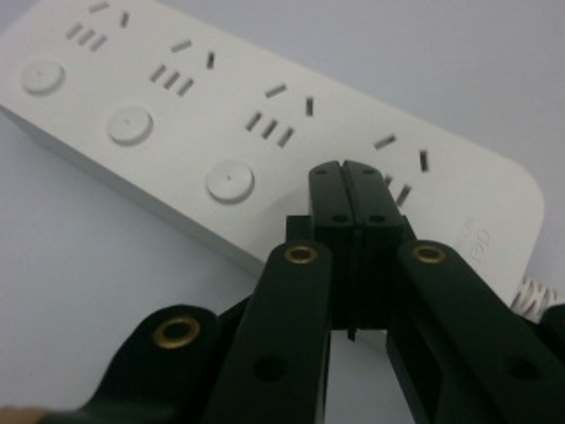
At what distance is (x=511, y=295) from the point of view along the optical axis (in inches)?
3.88

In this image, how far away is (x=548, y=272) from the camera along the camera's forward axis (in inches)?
5.07

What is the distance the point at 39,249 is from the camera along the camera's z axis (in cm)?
15.3

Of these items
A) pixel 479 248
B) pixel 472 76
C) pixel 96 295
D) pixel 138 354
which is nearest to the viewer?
pixel 138 354

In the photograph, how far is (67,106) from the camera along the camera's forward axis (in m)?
0.138

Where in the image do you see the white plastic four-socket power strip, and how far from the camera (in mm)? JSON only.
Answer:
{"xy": [205, 113], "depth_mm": 131}

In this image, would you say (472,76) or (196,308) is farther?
(472,76)

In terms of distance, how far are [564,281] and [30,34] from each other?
0.715 ft

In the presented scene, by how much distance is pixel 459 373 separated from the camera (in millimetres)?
52

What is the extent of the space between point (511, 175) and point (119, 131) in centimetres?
12.6

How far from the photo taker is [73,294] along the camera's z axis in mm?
145

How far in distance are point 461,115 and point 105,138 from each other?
5.46 inches

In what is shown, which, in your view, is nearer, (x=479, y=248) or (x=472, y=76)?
(x=479, y=248)

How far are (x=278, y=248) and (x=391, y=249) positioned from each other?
2.4cm

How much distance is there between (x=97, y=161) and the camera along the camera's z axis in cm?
12.9

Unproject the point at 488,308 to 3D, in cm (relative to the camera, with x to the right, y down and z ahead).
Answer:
(3.3, 1.6, 5.9)

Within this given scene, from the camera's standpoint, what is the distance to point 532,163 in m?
0.145

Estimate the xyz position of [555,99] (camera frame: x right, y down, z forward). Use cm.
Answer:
(11.8, -4.9, 15.6)
